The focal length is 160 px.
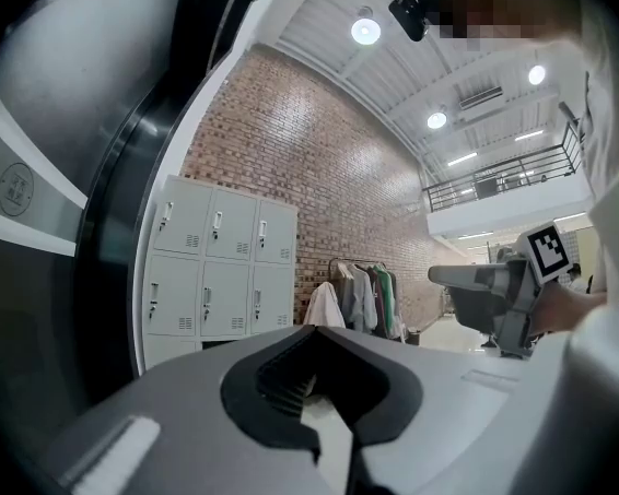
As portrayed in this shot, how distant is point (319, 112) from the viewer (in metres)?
2.142

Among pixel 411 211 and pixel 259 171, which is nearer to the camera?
pixel 259 171

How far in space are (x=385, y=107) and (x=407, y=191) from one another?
6.641 feet

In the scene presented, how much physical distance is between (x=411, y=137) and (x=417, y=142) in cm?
26.8

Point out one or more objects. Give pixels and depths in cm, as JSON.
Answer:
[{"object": "lockers", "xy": [219, 267], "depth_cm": 88.9}]

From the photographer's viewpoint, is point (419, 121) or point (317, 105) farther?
point (419, 121)

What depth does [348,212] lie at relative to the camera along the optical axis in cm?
216.3

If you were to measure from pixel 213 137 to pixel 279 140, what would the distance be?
0.722 m

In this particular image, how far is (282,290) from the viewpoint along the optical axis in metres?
1.098

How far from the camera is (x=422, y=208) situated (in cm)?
380.1

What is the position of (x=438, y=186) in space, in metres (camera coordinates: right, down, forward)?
(3.795, -1.849, 3.990)

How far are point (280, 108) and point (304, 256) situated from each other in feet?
6.341

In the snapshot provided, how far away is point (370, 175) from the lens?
101.65 inches

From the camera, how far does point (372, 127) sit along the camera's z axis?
294.6 centimetres

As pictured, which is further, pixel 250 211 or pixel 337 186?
pixel 337 186

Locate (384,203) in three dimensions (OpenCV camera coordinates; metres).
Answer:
(1.315, -0.779, 2.706)

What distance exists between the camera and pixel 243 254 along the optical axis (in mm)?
985

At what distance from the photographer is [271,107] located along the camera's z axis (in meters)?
1.719
